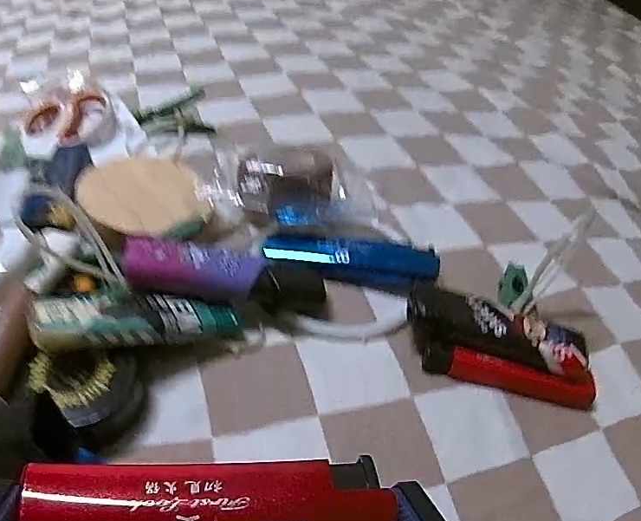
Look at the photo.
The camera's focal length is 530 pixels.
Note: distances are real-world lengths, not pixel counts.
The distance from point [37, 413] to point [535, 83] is 51 centimeters.
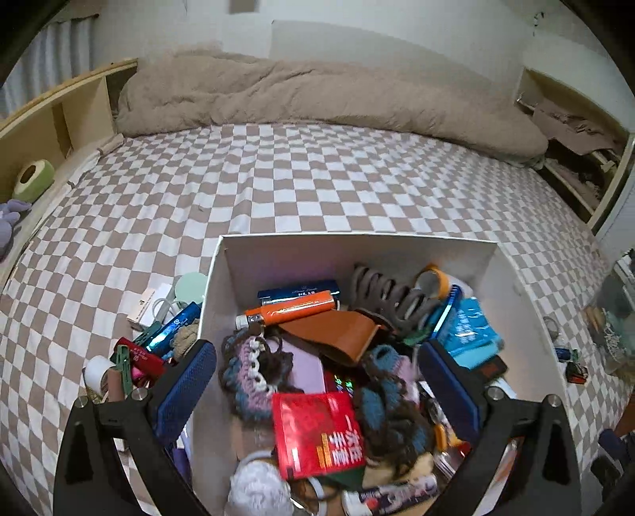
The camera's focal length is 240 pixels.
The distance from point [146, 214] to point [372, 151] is 57 centimeters.
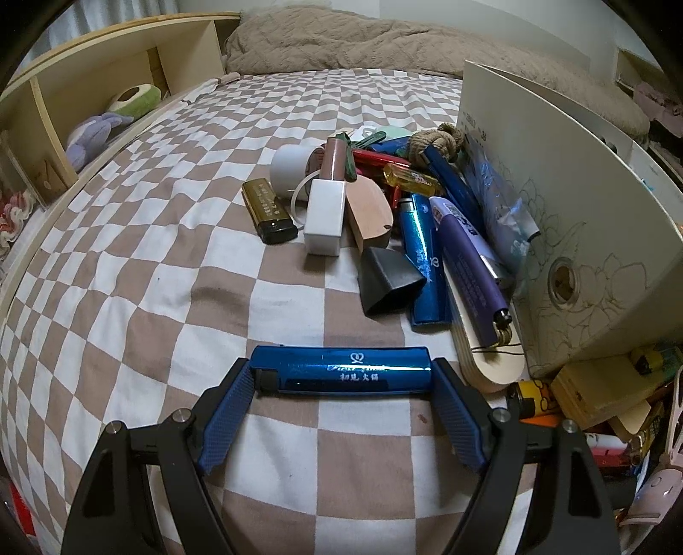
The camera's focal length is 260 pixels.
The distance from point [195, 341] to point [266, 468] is 7 centimeters.
